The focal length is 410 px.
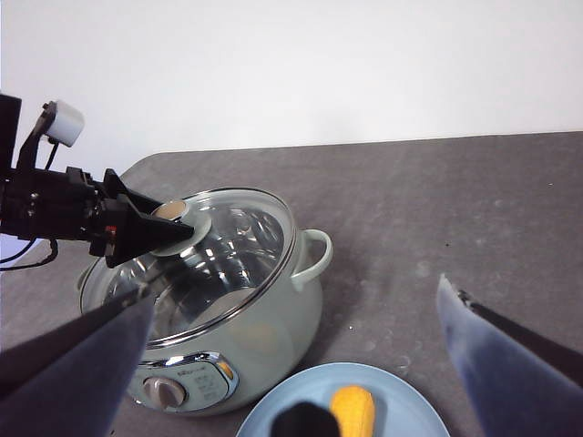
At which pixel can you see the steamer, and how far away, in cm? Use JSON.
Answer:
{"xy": [265, 332], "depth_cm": 38.7}

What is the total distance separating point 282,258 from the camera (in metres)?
0.40

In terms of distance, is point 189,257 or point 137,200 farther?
point 189,257

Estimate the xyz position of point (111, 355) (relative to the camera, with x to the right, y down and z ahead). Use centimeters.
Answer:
(-4.6, 3.4, 10.3)

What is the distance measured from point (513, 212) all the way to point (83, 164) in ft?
3.77

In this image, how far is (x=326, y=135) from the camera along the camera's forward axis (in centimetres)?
86.0

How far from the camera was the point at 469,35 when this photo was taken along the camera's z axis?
645 millimetres

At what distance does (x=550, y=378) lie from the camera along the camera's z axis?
8.4 cm

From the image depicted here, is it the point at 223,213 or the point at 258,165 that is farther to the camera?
the point at 258,165

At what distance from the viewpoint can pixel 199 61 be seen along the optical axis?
85.7 centimetres

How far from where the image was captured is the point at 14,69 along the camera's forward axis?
3.480ft

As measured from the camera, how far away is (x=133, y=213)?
383 mm

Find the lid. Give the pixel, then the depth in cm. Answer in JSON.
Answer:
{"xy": [232, 259], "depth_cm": 53.7}

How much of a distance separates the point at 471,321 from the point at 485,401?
20 millimetres

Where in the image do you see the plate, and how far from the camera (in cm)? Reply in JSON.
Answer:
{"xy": [414, 401], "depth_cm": 37.9}

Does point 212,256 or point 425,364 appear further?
point 212,256

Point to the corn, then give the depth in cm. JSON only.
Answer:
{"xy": [354, 412], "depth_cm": 36.1}

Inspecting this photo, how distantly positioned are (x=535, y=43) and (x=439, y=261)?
0.37 m

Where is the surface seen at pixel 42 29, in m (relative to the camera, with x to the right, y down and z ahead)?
(-0.589, -0.432, 0.943)

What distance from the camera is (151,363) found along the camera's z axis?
0.36 metres

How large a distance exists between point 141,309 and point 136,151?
1079 millimetres
